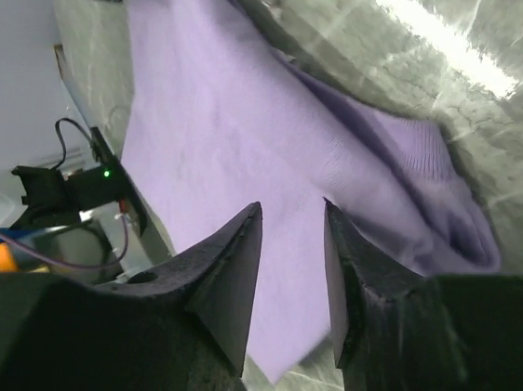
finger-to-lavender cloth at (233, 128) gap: 7.9 cm
